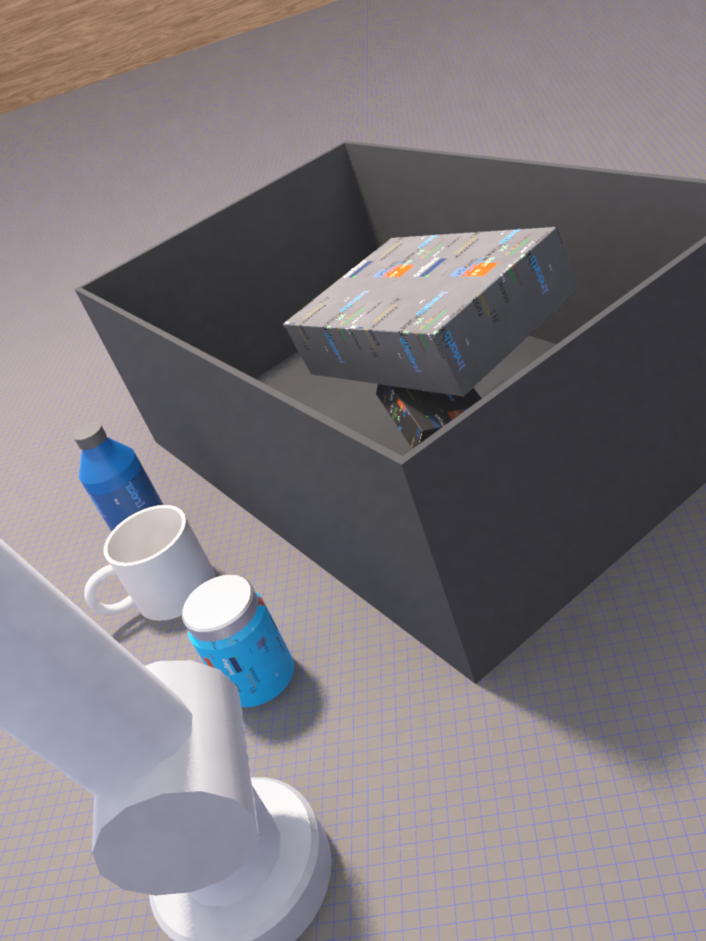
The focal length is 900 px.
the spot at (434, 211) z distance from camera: 107.6 cm
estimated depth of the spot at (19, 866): 68.6 cm
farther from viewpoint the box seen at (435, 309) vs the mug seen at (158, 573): the mug
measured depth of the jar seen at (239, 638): 69.4 cm
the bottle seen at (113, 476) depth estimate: 90.0 cm
